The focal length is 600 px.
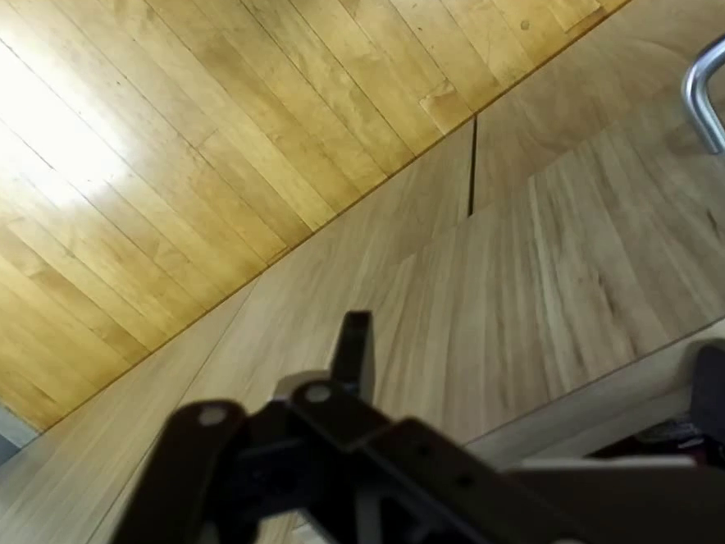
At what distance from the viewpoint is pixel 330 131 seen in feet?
3.165

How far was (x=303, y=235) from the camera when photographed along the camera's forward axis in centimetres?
106.8

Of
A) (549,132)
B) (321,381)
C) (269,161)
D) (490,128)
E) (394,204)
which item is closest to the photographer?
(321,381)

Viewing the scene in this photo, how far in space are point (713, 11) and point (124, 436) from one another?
81.8 cm

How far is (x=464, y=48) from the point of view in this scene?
861mm

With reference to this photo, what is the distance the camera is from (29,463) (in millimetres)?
1175

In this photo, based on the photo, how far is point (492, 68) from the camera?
2.840 feet

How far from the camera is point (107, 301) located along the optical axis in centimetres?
122.2

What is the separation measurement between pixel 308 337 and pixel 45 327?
0.906 meters

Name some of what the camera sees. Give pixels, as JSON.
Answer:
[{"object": "drawer", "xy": [596, 283]}]

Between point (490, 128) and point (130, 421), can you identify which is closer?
point (490, 128)

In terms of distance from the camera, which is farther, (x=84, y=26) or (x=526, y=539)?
(x=84, y=26)

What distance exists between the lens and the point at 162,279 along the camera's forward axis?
3.849ft

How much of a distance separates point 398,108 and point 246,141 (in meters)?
0.260

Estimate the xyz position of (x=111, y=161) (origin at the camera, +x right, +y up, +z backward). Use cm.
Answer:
(-42.6, 19.0, -106.8)

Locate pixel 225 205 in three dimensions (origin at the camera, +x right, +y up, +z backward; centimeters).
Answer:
(-23.6, 11.6, -106.9)

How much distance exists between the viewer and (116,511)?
0.599 m

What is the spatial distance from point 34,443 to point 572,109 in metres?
1.265
